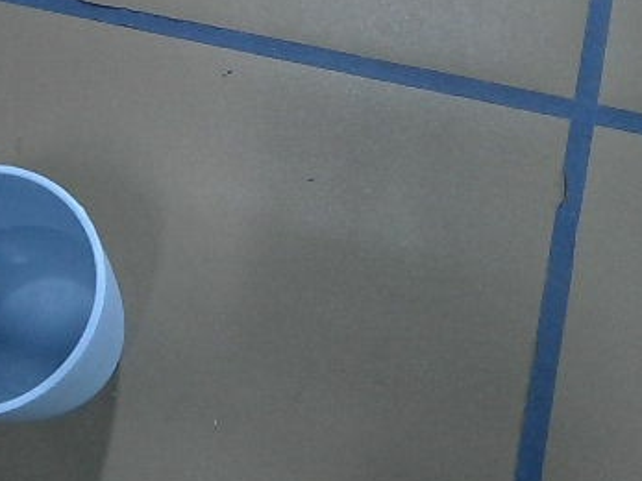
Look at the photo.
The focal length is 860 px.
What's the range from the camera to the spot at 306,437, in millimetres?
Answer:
Roughly 346 mm.
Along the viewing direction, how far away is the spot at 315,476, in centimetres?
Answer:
It's about 34.2 cm away.
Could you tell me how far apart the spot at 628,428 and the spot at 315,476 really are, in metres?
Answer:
I'd say 0.123 m.
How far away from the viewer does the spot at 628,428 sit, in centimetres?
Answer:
It's roughly 35.5 cm from the lens.
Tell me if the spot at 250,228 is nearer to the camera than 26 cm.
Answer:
no
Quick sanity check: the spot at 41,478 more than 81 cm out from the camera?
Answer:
no
